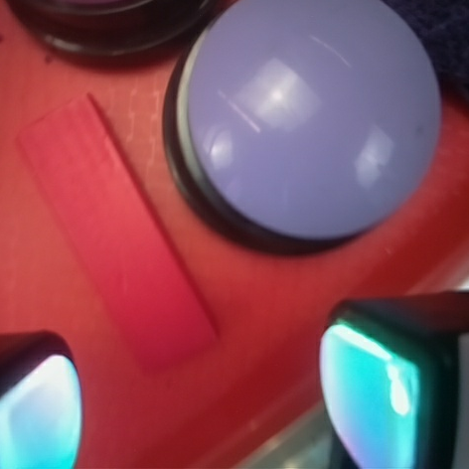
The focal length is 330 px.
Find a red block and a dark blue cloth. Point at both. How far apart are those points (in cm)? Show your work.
Red block: pixel (115, 232), depth ≈ 10.7 cm
Dark blue cloth: pixel (460, 42), depth ≈ 9.9 cm
Gap in the image plane ≈ 13.1 cm
Depth gap = 10.7 − 9.9 = 0.8 cm
Straight-line distance = √(gap in the image plane² + depth gap²) = √(13.1² + 0.8²) = 13.1 cm
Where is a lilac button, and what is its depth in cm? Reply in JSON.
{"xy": [313, 111], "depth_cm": 8.3}
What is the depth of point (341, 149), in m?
0.084
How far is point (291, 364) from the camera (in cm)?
11.6
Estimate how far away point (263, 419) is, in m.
0.112
